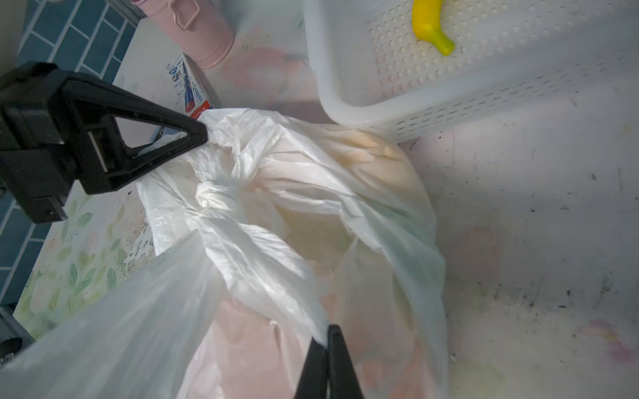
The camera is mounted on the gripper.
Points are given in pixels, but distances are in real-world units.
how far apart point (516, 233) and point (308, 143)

Around 19.0 centimeters.

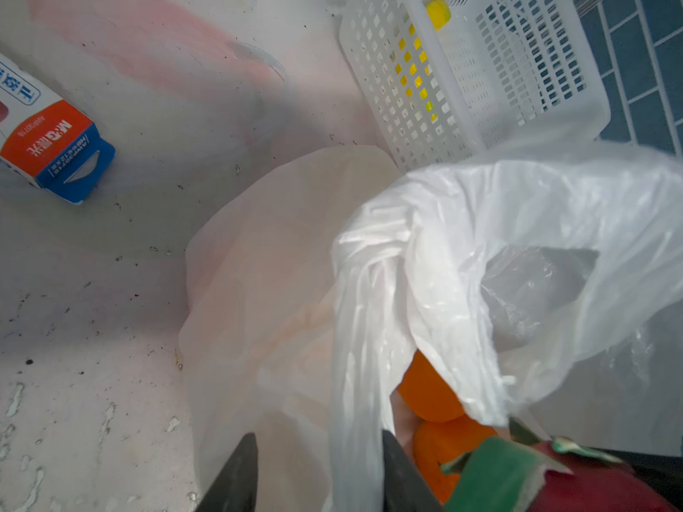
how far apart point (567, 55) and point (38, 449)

Around 66.5 centimeters.

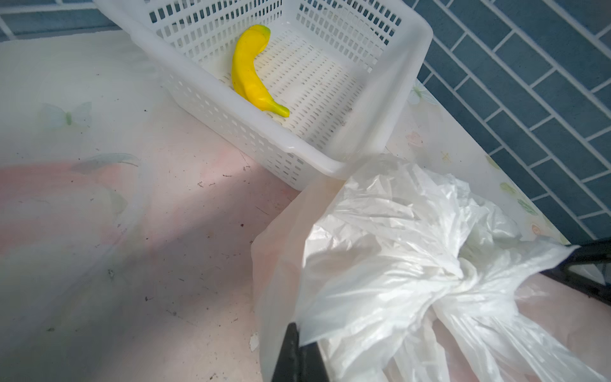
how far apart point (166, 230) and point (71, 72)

Around 21.3 centimeters.

